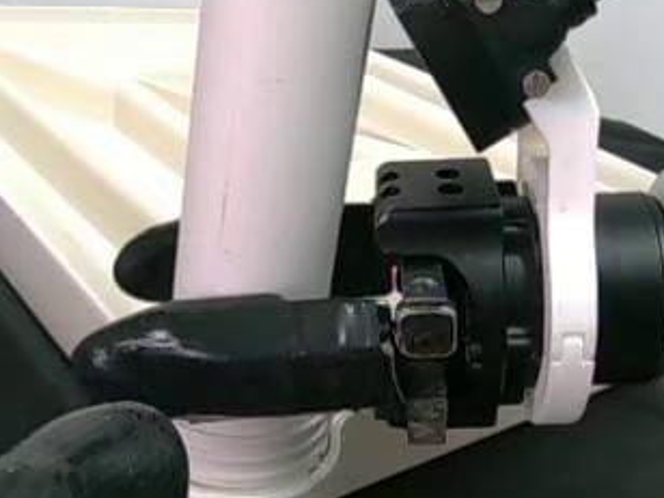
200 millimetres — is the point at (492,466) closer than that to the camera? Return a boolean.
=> false
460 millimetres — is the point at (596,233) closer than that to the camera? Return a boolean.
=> true
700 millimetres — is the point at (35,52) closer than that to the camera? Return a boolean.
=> true
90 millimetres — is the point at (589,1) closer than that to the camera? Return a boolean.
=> false
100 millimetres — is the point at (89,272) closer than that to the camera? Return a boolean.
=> false
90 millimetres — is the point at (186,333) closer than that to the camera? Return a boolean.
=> false
